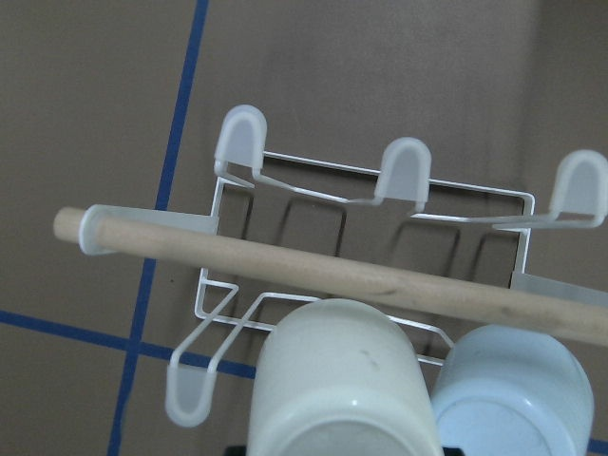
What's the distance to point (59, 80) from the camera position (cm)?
35.7
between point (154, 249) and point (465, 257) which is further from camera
point (465, 257)
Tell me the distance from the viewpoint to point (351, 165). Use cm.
33.3
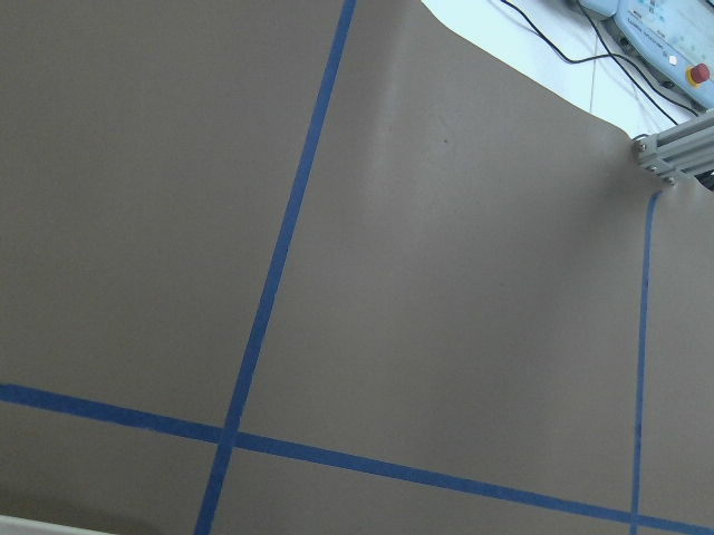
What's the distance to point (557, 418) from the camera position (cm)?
47.0
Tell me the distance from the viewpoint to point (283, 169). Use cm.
39.2
